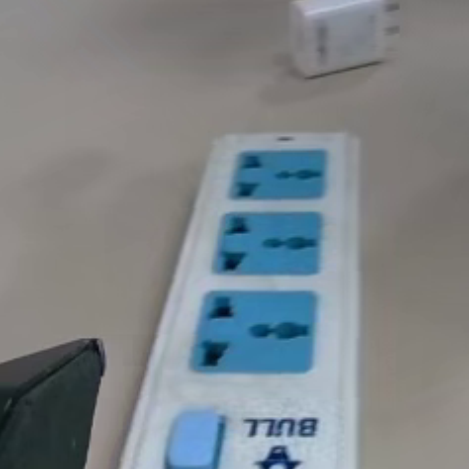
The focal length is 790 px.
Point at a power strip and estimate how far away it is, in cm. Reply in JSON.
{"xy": [238, 466], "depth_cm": 16.8}
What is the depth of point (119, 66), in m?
0.408
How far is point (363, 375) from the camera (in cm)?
23.7
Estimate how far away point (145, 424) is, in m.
0.179
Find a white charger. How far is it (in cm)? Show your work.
Pixel: (341, 30)
Opposite edges: (292, 41), (393, 18)
Apparent span = √((393 - 292)² + (41 - 18)²) = 104 px
True span ≈ 5.1 cm
Depth = focal length × true span / apparent span = 790 × 5.1 / 104 = 38.7 cm
